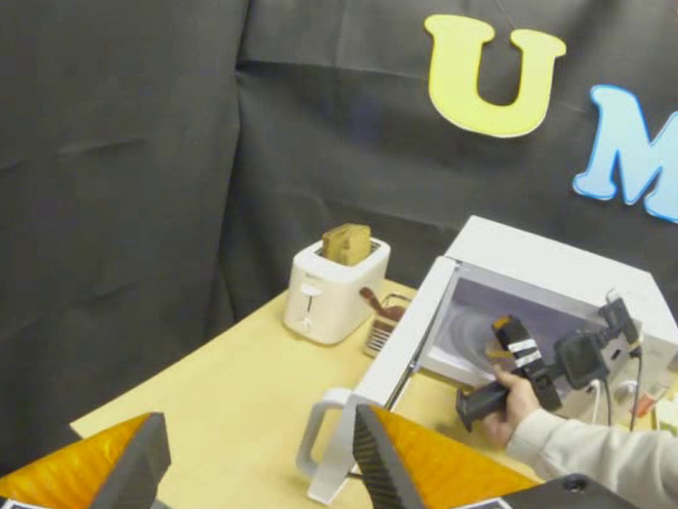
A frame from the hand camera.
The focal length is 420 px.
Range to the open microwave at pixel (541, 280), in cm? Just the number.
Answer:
60.0
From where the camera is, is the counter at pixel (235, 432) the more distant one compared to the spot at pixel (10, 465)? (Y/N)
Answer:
N
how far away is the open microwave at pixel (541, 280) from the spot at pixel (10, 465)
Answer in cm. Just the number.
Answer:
128.4
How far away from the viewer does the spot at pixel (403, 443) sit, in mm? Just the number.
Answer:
123
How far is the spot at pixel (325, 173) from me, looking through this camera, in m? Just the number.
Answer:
1.084
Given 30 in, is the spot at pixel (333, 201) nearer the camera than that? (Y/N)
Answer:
N
